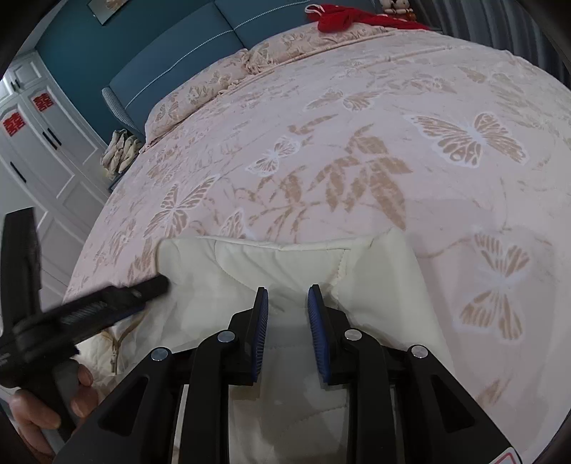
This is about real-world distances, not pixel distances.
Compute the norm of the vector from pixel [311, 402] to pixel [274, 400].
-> 2.1 cm.
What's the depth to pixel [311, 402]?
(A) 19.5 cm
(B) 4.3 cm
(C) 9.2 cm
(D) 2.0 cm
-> (C)
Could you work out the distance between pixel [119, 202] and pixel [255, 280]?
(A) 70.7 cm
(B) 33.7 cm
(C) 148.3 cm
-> (A)
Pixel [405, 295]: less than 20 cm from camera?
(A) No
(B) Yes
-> (B)
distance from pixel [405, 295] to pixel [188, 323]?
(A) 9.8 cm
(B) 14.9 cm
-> (B)
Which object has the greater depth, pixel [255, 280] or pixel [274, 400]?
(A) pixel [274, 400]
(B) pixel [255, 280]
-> (B)
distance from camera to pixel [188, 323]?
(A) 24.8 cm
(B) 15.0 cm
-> (B)
